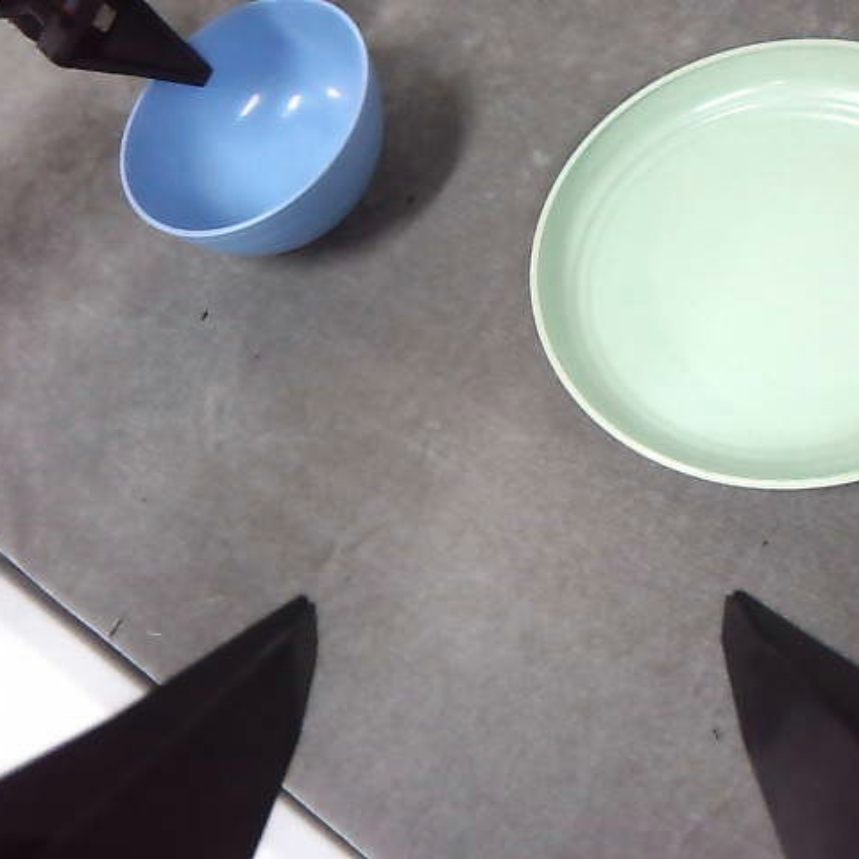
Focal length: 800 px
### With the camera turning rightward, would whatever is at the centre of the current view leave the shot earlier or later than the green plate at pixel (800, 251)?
Earlier.

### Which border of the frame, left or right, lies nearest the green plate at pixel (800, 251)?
Right.

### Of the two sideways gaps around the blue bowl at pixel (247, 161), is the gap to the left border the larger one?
No.

